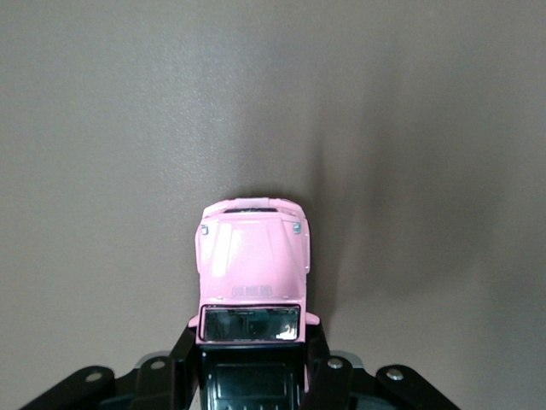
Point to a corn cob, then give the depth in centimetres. The camera can't see the corn cob from here.
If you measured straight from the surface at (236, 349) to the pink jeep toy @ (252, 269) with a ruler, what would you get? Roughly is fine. 3 cm
